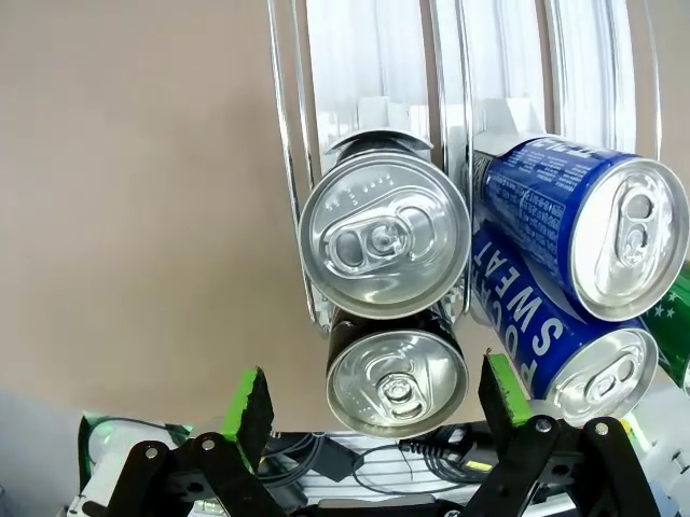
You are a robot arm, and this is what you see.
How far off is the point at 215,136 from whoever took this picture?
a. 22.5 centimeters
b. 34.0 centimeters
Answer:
a
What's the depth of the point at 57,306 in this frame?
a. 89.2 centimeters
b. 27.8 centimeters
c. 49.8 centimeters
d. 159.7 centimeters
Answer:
b
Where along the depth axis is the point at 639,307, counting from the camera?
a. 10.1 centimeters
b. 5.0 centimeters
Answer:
a
